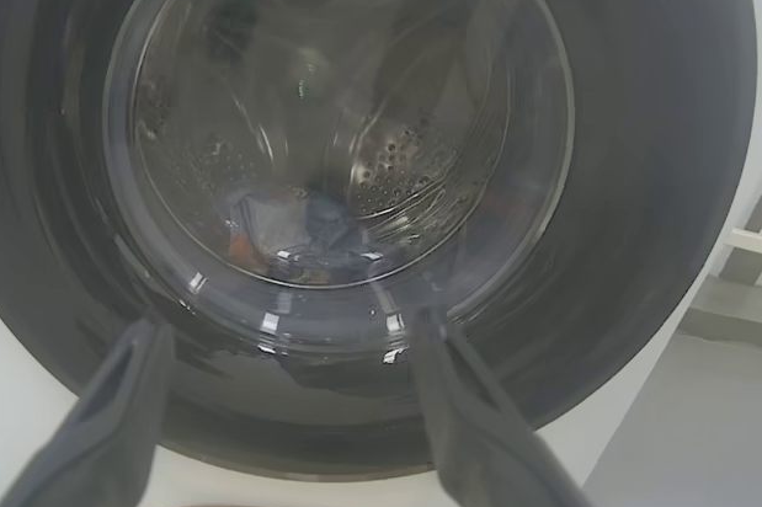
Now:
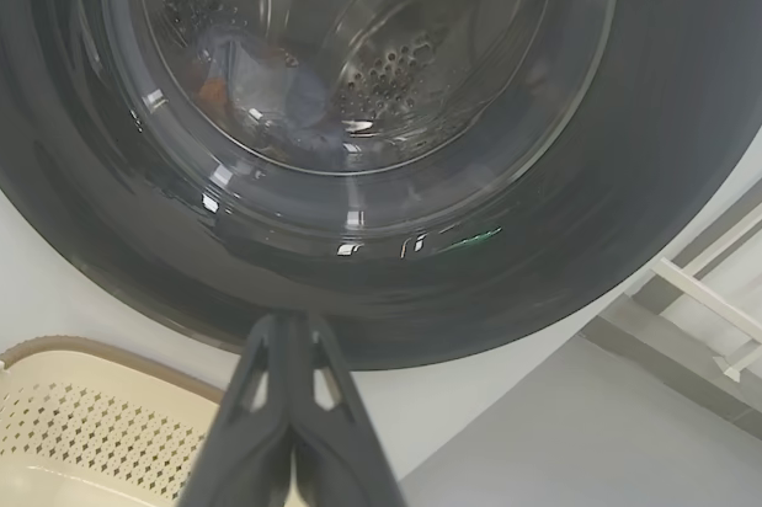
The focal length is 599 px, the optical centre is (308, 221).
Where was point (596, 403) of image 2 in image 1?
[727, 397]
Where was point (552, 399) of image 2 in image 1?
[679, 408]
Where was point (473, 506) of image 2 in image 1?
out of view
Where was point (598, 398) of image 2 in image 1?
[728, 390]
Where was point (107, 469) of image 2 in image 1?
out of view
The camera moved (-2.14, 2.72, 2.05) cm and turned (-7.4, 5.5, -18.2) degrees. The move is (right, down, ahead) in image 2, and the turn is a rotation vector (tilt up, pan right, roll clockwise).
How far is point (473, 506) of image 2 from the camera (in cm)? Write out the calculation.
Match in image 1: out of view, so can't triangulate
Estimated depth ≈ 78.5 cm
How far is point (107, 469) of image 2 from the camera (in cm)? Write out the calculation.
Match in image 1: out of view, so can't triangulate
Estimated depth ≈ 54.1 cm
